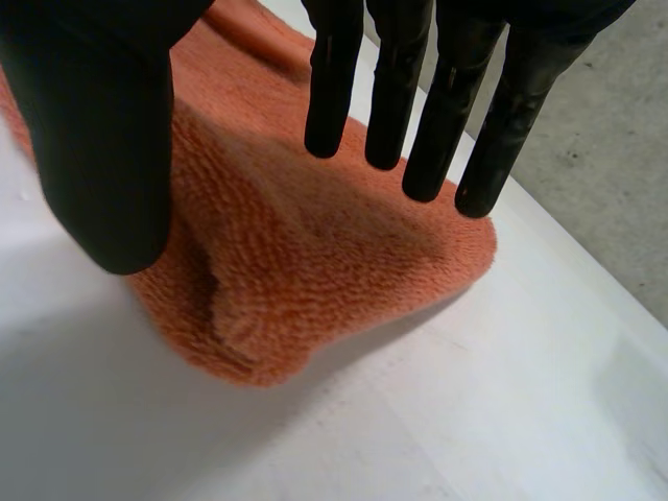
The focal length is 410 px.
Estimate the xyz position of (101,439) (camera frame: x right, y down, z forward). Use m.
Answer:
(-0.057, 0.048, 0.101)

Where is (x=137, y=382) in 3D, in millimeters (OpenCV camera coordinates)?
(-54, 38, 113)

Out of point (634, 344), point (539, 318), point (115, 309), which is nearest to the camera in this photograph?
point (115, 309)

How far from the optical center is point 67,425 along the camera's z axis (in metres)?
0.099

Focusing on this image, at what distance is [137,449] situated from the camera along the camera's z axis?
103mm

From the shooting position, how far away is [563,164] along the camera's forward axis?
0.580 metres

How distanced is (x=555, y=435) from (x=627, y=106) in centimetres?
50.2

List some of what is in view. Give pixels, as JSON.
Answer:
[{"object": "towel", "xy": [313, 271]}]

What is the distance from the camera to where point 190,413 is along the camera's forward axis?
4.55 inches

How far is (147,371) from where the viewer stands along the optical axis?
0.117 m

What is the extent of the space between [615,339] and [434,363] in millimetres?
277

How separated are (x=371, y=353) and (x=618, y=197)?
0.542 m

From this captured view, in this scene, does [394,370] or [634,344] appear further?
[634,344]

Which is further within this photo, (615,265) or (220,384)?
(615,265)

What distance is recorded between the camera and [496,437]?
7.03 inches

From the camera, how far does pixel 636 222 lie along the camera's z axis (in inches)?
21.37

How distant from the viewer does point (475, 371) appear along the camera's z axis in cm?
20.3

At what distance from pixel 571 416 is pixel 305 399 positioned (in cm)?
17.2
